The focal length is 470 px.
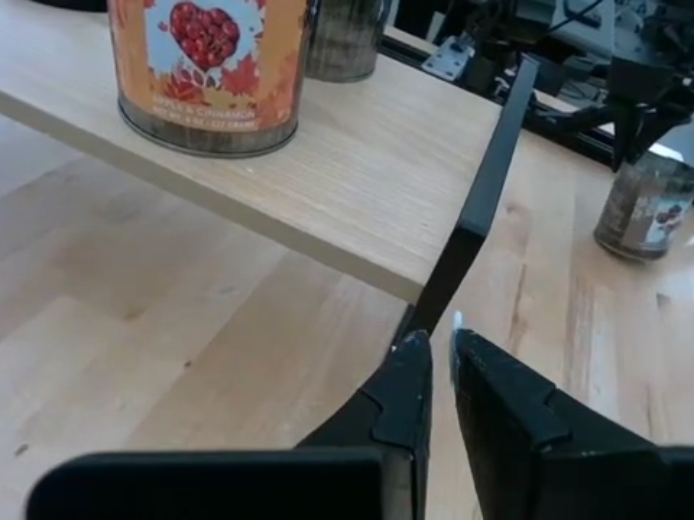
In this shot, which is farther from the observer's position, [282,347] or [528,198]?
[528,198]

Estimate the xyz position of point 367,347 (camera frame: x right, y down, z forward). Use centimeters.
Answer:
(1.5, 6.1, 32.7)

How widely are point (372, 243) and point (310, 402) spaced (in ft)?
0.478

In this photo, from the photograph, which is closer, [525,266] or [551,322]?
[551,322]

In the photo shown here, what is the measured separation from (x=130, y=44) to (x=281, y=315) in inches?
7.74

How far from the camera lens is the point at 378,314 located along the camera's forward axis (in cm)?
34.9

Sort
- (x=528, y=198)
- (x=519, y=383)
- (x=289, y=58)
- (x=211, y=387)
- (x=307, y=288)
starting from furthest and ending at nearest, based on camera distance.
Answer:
(x=528, y=198)
(x=307, y=288)
(x=211, y=387)
(x=289, y=58)
(x=519, y=383)

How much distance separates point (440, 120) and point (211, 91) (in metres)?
0.140

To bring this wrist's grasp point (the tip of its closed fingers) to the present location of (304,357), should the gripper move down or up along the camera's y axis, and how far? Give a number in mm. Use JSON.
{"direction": "down", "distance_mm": 44}

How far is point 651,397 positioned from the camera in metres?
0.348

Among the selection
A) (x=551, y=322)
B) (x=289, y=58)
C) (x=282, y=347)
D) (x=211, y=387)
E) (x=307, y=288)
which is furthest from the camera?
(x=551, y=322)

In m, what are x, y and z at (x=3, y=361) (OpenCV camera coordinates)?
(-0.184, 0.055, 0.269)

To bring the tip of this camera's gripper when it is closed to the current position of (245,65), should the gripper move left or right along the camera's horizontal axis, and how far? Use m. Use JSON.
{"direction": "left", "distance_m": 0.058}

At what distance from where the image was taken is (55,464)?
24.0 centimetres

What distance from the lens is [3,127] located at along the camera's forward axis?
15.86 inches

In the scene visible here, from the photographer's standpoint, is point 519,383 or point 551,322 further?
point 551,322

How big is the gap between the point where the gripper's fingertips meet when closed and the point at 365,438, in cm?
5.1

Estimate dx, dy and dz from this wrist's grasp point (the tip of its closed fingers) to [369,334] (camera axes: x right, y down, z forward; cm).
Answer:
(-0.5, 3.3, 22.7)

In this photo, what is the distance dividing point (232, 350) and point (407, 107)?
18.4 cm

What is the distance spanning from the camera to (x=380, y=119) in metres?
0.253

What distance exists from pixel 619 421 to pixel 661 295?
19.0 cm

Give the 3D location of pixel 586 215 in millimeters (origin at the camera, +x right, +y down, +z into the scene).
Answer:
(279, -52, 519)

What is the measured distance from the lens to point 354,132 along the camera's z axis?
0.780 ft

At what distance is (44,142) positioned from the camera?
403mm

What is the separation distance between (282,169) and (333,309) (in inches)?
6.34

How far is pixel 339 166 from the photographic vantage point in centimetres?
21.3

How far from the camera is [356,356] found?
1.046ft
